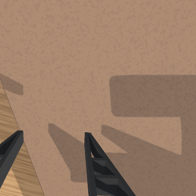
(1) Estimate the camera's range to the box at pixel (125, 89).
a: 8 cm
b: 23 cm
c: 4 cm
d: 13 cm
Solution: d
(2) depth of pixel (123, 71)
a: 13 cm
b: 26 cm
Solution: a
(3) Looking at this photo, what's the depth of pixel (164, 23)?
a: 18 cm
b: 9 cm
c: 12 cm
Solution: c
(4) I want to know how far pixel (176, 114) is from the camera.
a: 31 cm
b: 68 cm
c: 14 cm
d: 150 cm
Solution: c
